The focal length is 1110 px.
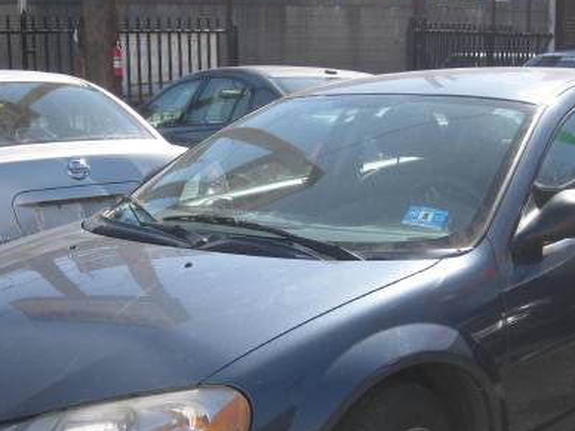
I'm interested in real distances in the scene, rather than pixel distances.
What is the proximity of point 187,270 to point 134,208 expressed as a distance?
96 centimetres

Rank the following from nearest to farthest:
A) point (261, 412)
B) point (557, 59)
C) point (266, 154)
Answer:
point (261, 412)
point (266, 154)
point (557, 59)

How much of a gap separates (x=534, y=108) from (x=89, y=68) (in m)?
8.71

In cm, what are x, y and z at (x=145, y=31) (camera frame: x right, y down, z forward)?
(-198, -257, 1583)

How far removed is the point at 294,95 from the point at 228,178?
2.24 feet

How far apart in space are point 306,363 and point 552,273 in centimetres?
115

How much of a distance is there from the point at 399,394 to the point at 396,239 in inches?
25.0

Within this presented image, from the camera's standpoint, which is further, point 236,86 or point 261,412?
point 236,86

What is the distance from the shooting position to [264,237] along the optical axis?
11.7ft

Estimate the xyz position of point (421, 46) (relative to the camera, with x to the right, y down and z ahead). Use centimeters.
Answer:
(242, -304, 2019)

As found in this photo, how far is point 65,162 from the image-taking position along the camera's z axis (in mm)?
5623

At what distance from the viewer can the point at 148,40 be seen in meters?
15.7

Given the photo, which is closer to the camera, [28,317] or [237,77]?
[28,317]

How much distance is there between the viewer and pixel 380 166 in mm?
3947

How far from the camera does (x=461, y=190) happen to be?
3693 millimetres

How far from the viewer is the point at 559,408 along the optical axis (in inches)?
145

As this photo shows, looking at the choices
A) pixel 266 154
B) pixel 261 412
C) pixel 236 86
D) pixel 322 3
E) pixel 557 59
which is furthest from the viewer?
pixel 322 3

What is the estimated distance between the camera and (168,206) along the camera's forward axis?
4.15 m

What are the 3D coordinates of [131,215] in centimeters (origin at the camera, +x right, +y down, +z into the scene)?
(-58, 0, 418)

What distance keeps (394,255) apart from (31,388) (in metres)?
1.18

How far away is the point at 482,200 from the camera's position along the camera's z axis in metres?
3.62

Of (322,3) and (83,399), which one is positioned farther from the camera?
(322,3)

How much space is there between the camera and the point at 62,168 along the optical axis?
558cm
